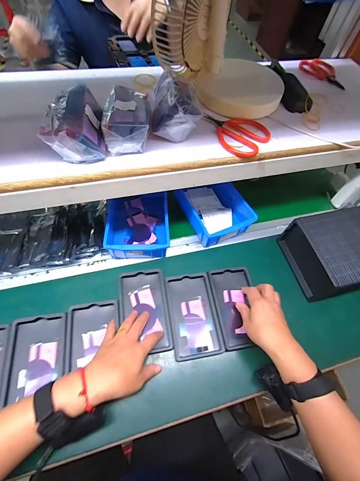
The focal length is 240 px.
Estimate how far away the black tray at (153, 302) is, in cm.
46.4
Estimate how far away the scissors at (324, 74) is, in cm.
55.4
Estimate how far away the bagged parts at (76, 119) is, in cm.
34.3
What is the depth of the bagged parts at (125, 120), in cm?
36.3
